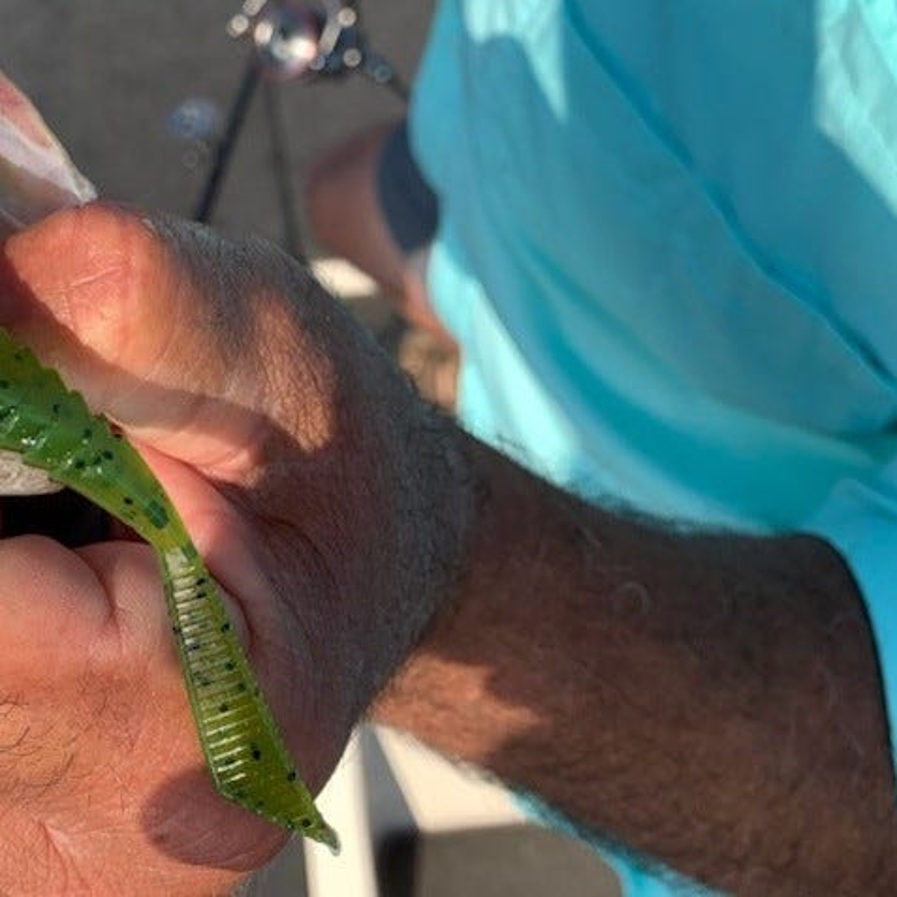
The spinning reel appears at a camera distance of 83.0cm.
